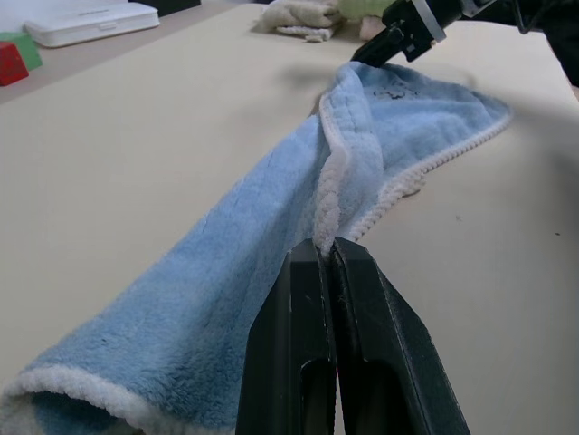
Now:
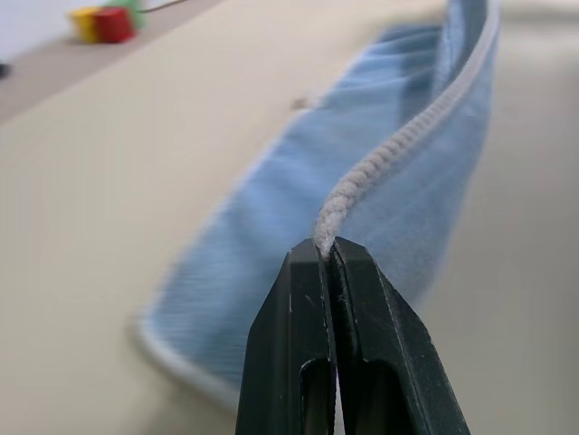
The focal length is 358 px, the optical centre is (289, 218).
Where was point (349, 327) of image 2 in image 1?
on the gripper
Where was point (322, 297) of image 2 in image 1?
on the gripper
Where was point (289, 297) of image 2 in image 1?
on the gripper
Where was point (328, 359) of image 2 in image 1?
on the gripper
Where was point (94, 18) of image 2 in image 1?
out of view
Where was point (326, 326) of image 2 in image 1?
on the gripper
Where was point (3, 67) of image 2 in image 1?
out of view
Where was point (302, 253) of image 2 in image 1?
on the gripper
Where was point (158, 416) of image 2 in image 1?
out of view
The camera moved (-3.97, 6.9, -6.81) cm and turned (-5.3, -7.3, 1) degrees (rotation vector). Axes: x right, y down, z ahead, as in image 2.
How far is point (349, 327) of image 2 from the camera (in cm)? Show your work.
Match in image 1: it moves with the camera, so can't triangulate
Depth by eye ~ 6.3 cm
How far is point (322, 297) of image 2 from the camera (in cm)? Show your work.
Match in image 1: it moves with the camera, so can't triangulate
Depth by eye ~ 6.8 cm
